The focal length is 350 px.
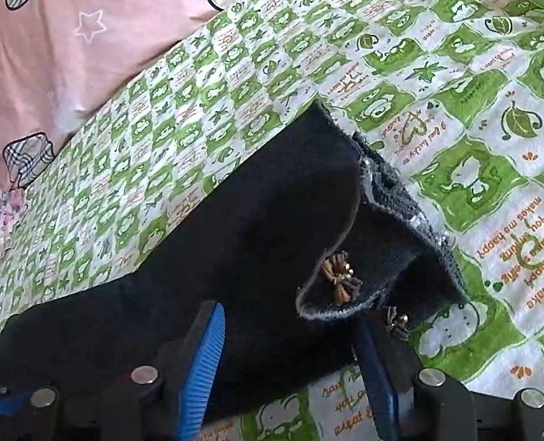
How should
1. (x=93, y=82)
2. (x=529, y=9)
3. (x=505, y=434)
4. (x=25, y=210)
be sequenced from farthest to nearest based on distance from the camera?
(x=25, y=210), (x=93, y=82), (x=529, y=9), (x=505, y=434)

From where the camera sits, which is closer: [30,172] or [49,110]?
[49,110]

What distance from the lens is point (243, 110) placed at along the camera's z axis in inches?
13.53

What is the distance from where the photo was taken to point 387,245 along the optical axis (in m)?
0.11

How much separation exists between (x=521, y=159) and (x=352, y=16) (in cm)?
26.7

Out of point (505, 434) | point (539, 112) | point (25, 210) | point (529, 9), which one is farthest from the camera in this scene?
point (25, 210)

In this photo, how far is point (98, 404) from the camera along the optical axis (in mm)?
71

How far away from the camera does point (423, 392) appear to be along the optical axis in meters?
0.07

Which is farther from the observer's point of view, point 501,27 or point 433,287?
point 501,27

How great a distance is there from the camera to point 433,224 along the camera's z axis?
0.13 m

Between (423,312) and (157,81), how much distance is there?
1.620ft

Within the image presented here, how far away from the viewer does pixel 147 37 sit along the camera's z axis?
489 mm

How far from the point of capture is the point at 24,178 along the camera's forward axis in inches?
24.37

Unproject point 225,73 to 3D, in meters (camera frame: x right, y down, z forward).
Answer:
(-0.060, -0.185, 0.417)

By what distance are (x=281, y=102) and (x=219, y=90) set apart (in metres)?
0.15

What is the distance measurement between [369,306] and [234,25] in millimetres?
467

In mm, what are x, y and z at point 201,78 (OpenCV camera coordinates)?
(-94, -188, 436)

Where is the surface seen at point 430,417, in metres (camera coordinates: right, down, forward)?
(0.035, 0.044, 0.064)

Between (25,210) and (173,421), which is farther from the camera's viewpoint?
(25,210)

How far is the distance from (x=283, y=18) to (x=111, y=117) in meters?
0.31

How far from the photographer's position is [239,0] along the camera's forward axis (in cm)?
45.9

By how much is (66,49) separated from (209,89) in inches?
11.72

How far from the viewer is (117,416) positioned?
63mm
